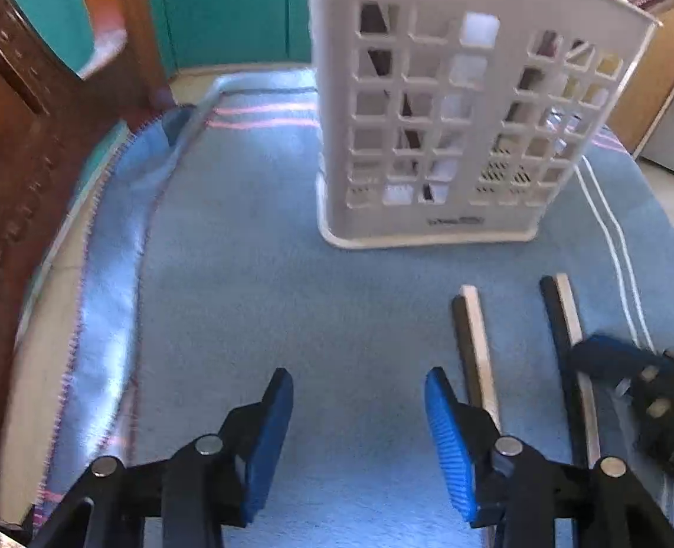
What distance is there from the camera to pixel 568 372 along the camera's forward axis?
6.04 inches

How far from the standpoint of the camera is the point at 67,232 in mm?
733

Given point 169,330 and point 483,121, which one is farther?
point 169,330

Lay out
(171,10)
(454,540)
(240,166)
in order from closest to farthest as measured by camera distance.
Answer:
(454,540), (240,166), (171,10)

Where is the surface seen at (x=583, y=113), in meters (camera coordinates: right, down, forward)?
(0.108, -0.073, 0.122)

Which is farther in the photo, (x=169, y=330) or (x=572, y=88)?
(x=169, y=330)

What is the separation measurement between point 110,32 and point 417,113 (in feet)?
0.677

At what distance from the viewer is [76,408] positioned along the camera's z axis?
138 mm

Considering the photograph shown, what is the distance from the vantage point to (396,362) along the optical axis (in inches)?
6.35

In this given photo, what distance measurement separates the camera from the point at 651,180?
98.8 cm

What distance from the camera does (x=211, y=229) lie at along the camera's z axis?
0.191 meters

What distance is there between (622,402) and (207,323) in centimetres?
22.0

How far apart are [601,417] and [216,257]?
8.59 inches

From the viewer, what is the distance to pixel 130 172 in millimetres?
211

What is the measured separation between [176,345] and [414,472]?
0.120 m

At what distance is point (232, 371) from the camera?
153 millimetres

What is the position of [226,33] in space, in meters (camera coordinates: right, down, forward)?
(-0.384, -0.815, 0.994)

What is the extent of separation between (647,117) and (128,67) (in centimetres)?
90.0

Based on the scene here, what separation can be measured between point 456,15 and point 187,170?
6.88 inches

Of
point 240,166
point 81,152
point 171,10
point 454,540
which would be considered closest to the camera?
point 454,540

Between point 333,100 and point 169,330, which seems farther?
point 169,330

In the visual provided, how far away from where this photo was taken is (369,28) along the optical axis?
3.94 inches

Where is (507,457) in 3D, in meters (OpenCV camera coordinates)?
(0.038, 0.041, 0.068)
